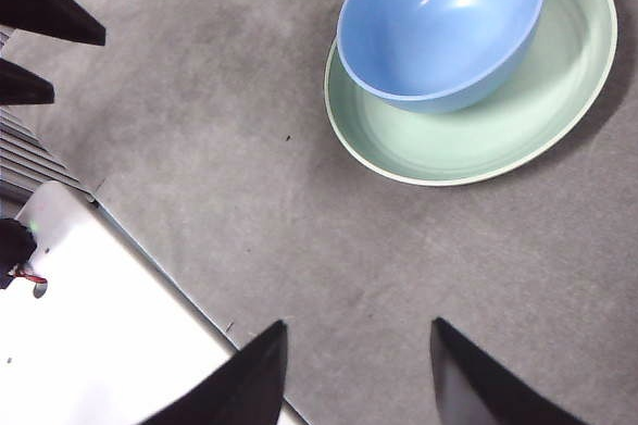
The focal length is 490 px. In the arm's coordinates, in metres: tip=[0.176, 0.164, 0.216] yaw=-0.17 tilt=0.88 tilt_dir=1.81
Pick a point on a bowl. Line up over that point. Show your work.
Bowl: pixel (439, 23)
Spot straight below the gripper: (501, 392)
Gap right in the picture ≈ -0.012 m
Gap up in the picture ≈ 0.261 m
Picture right, in the arm's axes = (cos(yaw), sin(yaw)) = (cos(-0.17), sin(-0.17)) = (0.986, -0.169)
Picture up, in the arm's axes = (-sin(yaw), cos(yaw)) = (0.169, 0.986)
Move = gap right × picture right + gap up × picture up = -0.012 × (0.986, -0.169) + 0.261 × (0.169, 0.986) = (0.032, 0.259) m
New position = tip + move = (0.176, 0.164) + (0.032, 0.259) = (0.208, 0.423) m
Distance to move = √(0.032² + 0.259²) = 0.261 m
Already lined up (within 0.02 m)? 0.261 ≥ 0.02, so no
